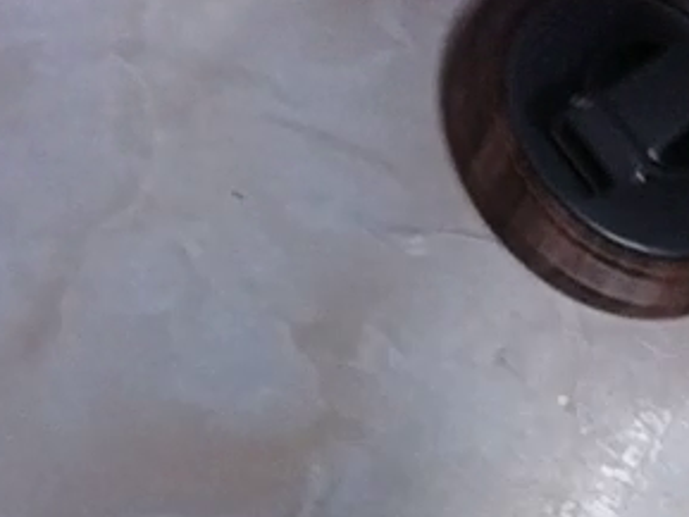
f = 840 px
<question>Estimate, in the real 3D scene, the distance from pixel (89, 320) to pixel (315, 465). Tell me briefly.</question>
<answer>5.2 cm or so.</answer>
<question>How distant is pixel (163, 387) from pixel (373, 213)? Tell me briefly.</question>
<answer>~5.6 cm</answer>
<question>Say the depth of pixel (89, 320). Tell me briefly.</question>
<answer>Around 15.8 cm.</answer>
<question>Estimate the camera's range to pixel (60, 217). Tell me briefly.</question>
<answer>About 16.3 cm.</answer>
